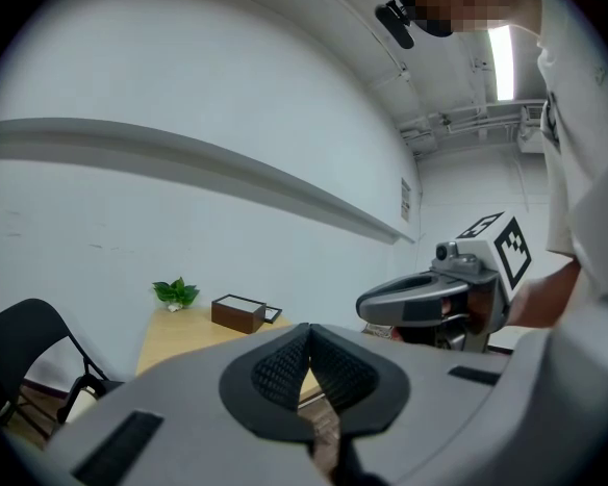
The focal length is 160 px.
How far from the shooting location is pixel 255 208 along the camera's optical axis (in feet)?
2.880

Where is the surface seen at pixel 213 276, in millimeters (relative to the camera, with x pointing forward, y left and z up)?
(749, 470, -172)

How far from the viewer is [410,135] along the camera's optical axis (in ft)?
6.513

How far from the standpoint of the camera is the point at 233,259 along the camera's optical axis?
0.814 meters

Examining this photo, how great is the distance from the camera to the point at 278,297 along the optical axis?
0.991 metres

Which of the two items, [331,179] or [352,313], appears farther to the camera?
[352,313]

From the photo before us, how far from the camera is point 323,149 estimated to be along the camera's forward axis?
0.977 metres

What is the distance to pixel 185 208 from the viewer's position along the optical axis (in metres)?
0.655

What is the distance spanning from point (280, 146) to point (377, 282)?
1820 millimetres

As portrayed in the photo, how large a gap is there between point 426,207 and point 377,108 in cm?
195.1

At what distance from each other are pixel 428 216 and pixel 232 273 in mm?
3181

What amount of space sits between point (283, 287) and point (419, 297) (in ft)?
3.159

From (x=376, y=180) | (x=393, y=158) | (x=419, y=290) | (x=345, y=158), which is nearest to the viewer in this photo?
(x=419, y=290)

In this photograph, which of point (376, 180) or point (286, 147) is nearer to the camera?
point (286, 147)

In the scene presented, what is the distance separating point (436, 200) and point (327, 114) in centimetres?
263.2

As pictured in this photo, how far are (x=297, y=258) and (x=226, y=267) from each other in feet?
1.526

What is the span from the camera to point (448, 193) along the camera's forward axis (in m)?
2.162

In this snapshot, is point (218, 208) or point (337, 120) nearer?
point (218, 208)

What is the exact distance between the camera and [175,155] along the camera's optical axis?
0.595 meters

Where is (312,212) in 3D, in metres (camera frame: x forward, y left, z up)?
(1.137, -0.064, 0.222)

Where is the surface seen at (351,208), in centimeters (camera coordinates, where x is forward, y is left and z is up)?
(126.5, -39.5, 29.0)

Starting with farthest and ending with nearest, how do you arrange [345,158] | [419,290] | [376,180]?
[376,180]
[345,158]
[419,290]

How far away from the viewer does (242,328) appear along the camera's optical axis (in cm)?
57.1
